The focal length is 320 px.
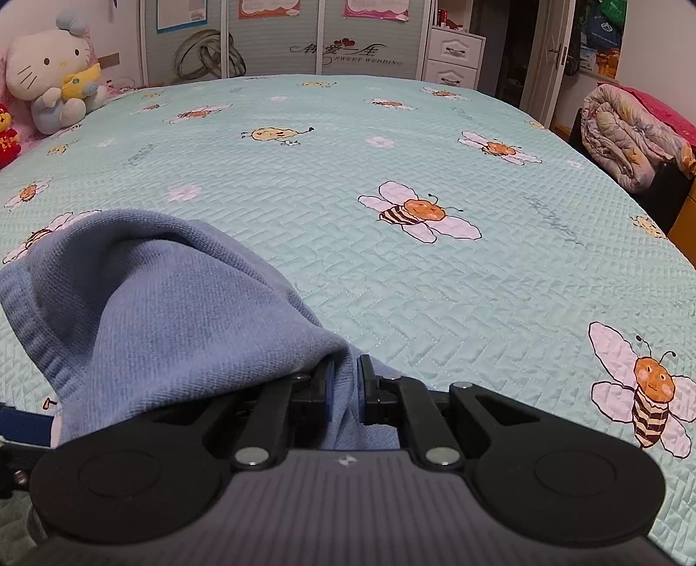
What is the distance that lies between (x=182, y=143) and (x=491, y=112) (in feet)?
2.968

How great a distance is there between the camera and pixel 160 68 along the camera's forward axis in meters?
1.754

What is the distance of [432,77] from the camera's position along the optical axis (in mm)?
1875

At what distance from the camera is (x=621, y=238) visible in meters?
0.395

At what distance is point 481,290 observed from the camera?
28.9 centimetres

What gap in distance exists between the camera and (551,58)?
170.3cm

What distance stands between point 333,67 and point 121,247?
2.303 m

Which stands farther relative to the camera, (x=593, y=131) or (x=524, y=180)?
(x=593, y=131)

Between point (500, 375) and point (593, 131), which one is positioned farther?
point (593, 131)

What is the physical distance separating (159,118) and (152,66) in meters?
1.851

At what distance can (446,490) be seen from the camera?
1.80 inches

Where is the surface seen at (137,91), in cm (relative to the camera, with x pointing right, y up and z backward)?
(-108.3, 99.2, -117.1)

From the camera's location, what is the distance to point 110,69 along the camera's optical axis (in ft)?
4.520

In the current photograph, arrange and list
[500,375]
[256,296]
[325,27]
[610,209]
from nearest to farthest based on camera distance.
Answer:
1. [256,296]
2. [500,375]
3. [610,209]
4. [325,27]

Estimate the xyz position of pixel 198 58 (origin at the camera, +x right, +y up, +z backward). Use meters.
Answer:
(-1.099, 1.652, -1.754)

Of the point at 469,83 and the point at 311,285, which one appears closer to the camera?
the point at 311,285

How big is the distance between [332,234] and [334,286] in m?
0.079

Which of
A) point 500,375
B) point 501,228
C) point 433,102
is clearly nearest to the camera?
point 500,375

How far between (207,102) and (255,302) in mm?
984

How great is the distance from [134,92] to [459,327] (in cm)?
181.0

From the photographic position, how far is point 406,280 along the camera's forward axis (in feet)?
0.957

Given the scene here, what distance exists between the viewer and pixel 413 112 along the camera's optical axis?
0.742 m

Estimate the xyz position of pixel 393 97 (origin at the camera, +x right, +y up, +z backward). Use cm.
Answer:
(13.5, 57.3, -86.7)
